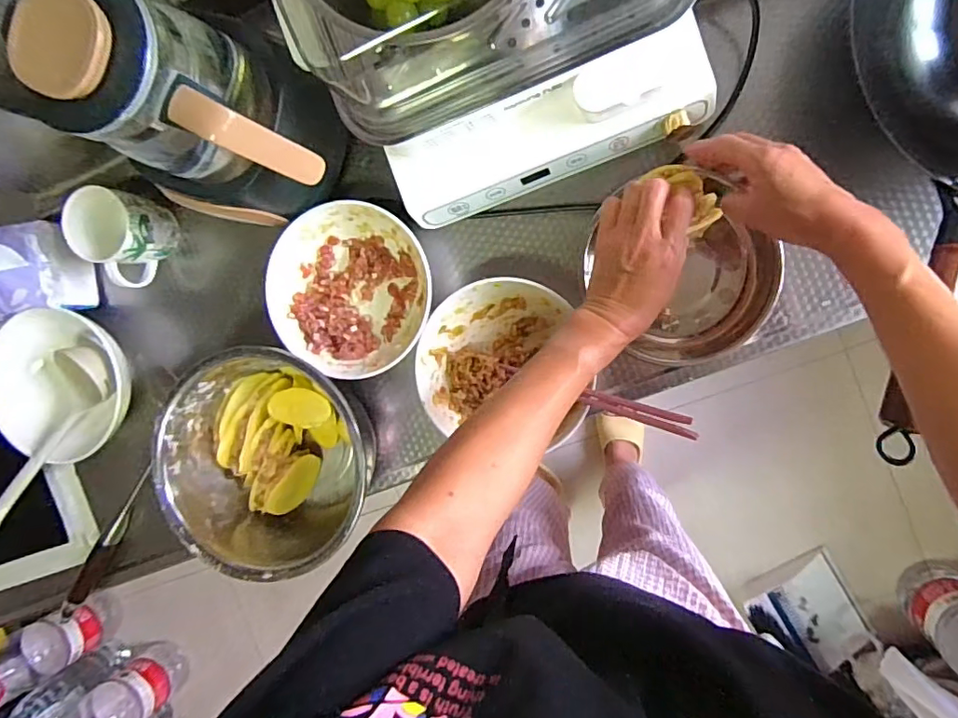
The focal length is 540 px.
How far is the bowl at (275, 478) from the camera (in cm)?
58.4
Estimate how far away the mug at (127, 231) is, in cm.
60.7
